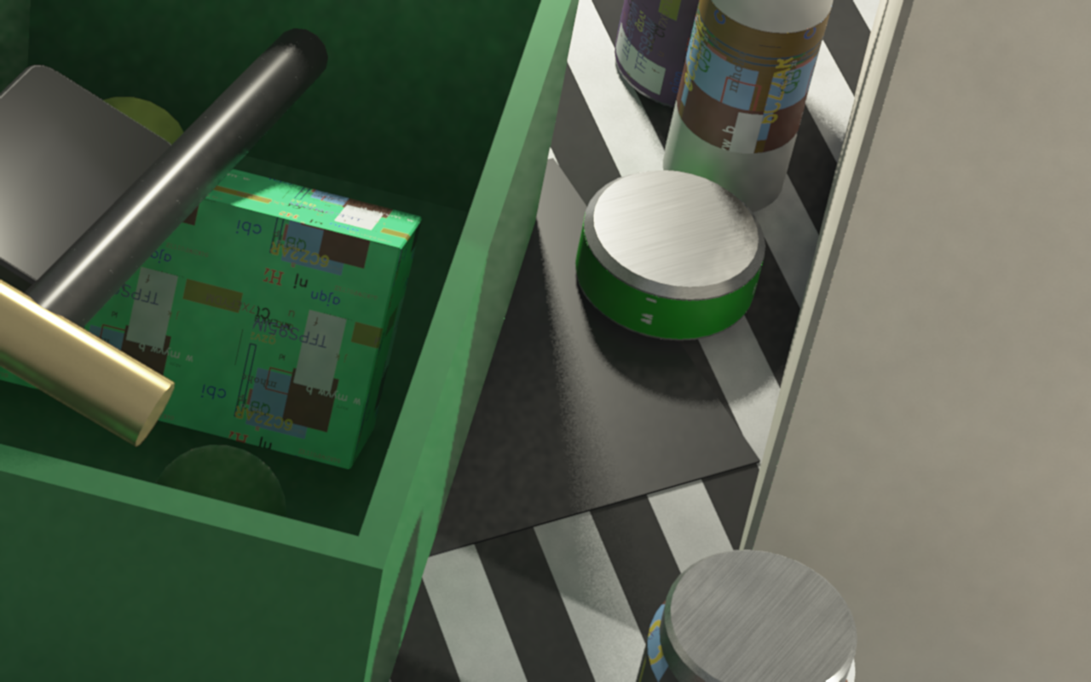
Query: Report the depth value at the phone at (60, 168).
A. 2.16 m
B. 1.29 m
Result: B. 1.29 m
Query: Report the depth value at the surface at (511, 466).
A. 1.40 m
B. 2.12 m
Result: A. 1.40 m
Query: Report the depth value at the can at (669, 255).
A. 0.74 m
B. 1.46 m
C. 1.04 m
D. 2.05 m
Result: B. 1.46 m
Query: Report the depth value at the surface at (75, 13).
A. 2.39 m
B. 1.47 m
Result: B. 1.47 m
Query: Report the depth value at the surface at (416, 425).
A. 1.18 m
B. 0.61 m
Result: A. 1.18 m
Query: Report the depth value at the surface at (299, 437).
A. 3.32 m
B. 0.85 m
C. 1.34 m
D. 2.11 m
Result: C. 1.34 m
